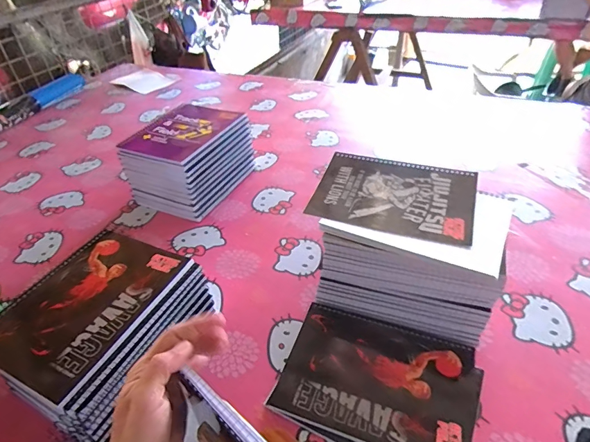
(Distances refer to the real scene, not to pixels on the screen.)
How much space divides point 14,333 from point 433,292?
46.1 cm

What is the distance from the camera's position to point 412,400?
1.394 ft

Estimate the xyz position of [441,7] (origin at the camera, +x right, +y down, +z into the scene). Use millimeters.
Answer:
(719, -1054, 2009)

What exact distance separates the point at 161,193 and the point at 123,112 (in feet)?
1.636

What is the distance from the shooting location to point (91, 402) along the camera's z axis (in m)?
0.361

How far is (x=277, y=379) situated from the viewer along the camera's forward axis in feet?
1.491

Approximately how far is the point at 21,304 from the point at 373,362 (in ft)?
1.310

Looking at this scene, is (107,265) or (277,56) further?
(277,56)

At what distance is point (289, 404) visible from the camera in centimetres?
42.7

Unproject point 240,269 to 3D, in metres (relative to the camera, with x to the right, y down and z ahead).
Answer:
(-0.083, 0.073, 0.594)

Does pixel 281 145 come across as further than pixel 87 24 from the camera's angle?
No

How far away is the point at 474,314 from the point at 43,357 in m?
0.461

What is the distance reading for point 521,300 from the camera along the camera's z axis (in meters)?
0.536

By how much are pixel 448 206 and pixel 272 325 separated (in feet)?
0.880

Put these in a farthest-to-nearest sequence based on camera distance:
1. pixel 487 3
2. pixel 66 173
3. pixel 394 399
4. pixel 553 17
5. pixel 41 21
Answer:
pixel 487 3 → pixel 553 17 → pixel 41 21 → pixel 66 173 → pixel 394 399

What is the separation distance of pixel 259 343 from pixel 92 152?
28.39 inches

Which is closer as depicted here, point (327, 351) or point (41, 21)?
point (327, 351)

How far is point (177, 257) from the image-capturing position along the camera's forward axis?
0.486 m

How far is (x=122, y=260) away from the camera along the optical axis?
468 mm

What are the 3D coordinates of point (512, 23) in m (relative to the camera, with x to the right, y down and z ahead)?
(0.898, -0.823, 1.712)

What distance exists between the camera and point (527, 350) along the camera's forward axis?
18.88 inches

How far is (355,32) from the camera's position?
2026 millimetres

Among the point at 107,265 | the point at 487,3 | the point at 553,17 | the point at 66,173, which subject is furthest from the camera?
the point at 487,3
